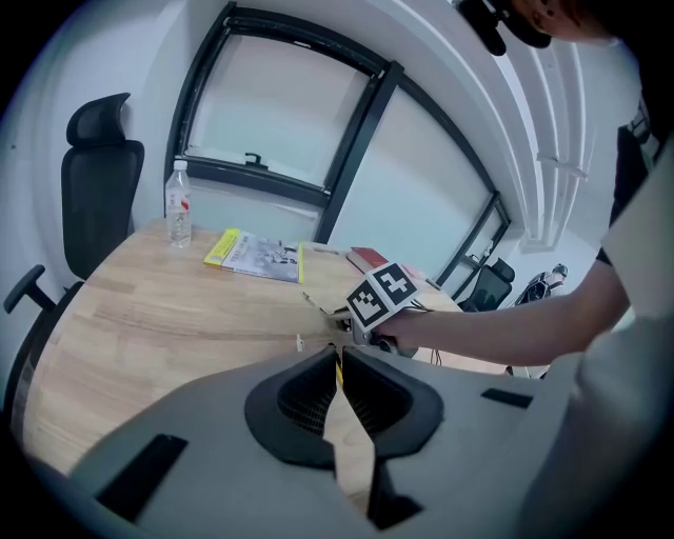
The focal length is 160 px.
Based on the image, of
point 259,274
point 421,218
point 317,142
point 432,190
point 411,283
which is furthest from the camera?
point 421,218

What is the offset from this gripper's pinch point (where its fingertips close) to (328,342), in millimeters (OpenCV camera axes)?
(-27, 99, 202)

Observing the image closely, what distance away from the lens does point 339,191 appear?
2.746 ft

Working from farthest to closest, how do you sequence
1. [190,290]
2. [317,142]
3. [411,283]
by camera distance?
[317,142] → [190,290] → [411,283]

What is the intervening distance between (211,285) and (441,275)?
224.1cm

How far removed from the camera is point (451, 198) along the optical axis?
3.901 feet

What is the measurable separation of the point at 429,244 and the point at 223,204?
5.581ft

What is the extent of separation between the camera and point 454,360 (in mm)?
392

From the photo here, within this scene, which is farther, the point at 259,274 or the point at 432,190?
the point at 432,190

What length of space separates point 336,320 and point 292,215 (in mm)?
778

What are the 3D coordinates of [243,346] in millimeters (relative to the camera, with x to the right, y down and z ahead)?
(-160, 134, 235)

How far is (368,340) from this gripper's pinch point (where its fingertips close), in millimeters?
157

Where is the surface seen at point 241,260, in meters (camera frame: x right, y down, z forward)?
(-0.254, -0.023, 0.388)

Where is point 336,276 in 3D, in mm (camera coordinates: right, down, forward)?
(-2, 25, 538)

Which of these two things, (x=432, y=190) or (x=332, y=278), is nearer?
(x=332, y=278)

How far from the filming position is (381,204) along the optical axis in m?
1.05

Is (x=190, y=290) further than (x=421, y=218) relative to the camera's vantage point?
No

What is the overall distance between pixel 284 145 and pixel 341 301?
0.83m

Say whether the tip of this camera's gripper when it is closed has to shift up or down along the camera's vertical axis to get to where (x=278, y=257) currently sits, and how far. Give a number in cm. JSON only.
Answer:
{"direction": "up", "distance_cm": 8.9}

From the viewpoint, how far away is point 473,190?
120.3cm

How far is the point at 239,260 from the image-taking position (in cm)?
38.4

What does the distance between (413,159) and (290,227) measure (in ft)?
3.16

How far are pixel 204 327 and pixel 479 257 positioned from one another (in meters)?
3.03

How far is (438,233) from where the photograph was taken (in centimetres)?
138.9

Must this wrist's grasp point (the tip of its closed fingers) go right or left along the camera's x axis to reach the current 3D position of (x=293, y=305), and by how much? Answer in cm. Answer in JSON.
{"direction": "left", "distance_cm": 11.0}

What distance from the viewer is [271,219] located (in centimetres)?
90.3

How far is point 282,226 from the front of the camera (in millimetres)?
953
